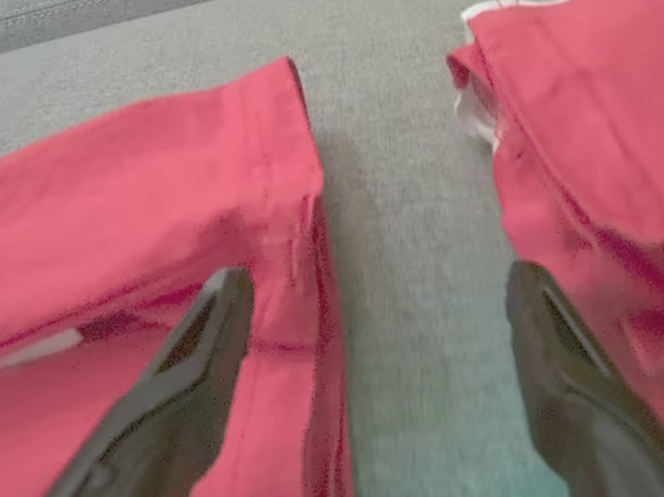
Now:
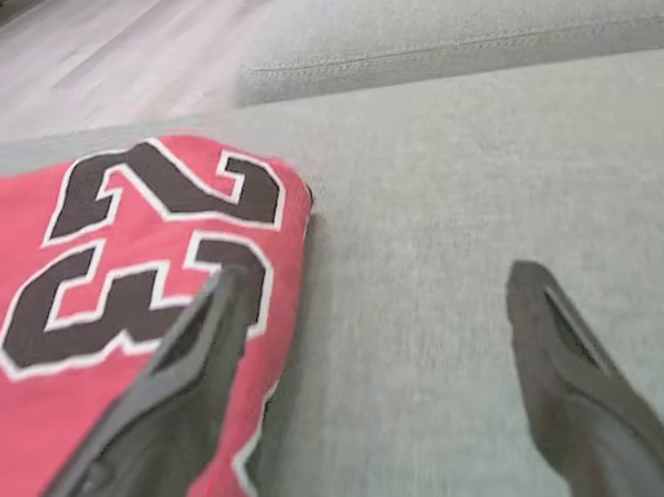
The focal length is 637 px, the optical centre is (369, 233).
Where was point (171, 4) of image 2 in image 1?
out of view
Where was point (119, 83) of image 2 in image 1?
out of view
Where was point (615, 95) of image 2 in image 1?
[166, 56]
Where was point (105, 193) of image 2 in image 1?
out of view
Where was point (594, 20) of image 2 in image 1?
out of view
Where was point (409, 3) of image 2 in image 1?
out of view
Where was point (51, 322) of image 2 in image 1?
out of view
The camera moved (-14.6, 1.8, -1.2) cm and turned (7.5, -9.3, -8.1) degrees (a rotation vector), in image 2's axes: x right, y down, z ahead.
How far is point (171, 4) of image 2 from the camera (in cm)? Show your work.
Same point in image 1: out of view, so can't triangulate
Estimated depth ≈ 219.8 cm
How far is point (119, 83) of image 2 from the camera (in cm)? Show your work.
Same point in image 1: out of view, so can't triangulate
Estimated depth ≈ 165.3 cm
